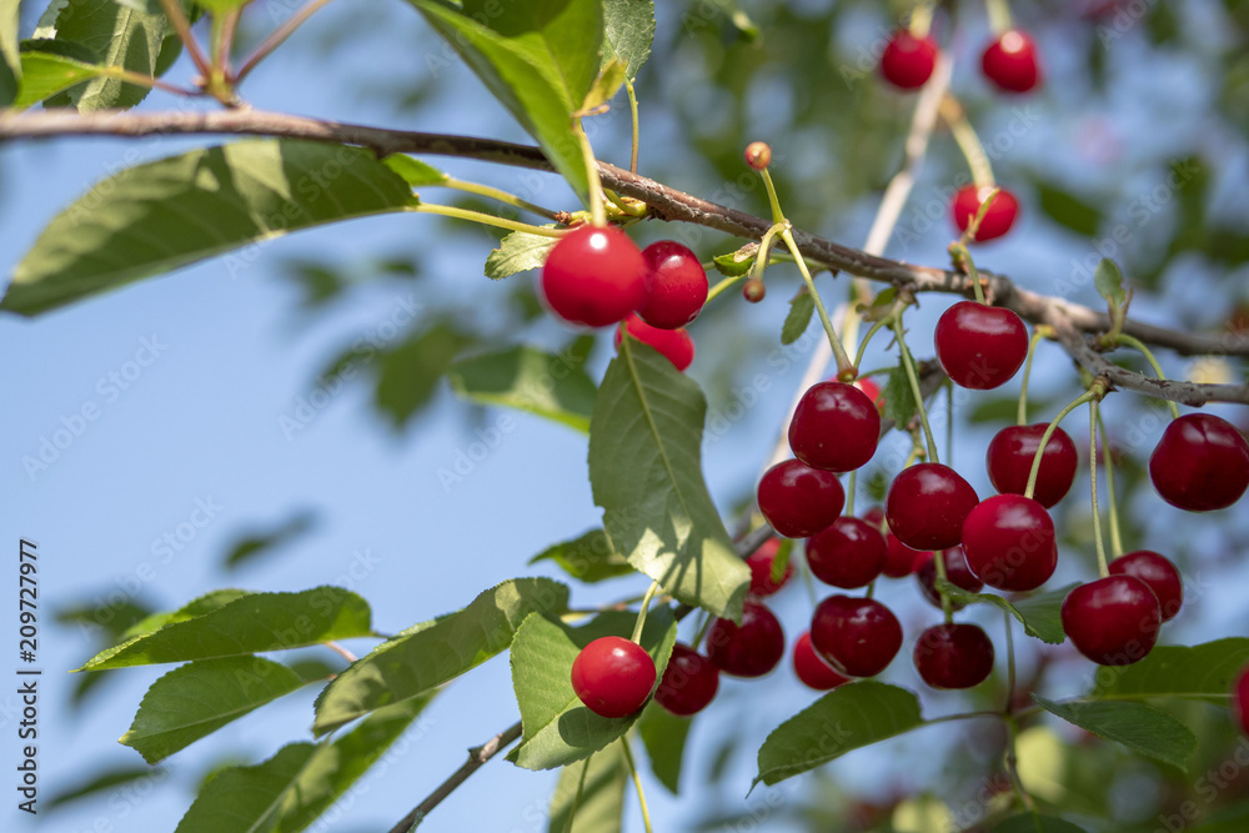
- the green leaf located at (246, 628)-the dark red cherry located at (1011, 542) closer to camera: the dark red cherry
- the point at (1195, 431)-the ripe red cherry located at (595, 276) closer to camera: the ripe red cherry located at (595, 276)
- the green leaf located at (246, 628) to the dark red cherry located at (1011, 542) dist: 0.170 m
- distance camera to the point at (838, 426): 0.252 m
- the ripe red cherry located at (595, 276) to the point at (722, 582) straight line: 0.079 m
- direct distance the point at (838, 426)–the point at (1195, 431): 0.075 m
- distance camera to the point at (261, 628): 0.288 m
